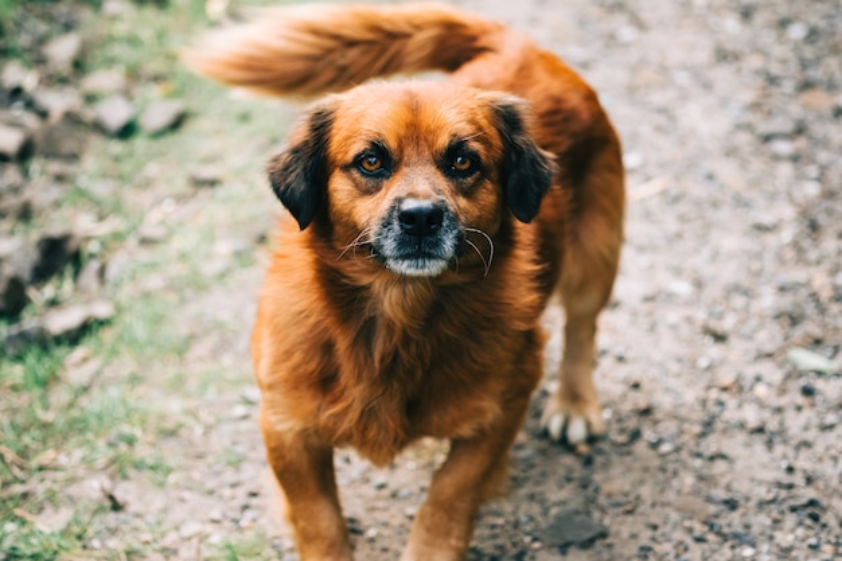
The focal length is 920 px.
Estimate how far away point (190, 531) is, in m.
3.357
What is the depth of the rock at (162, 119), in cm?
550.8
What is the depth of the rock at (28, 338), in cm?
403.5
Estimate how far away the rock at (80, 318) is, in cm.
418.8
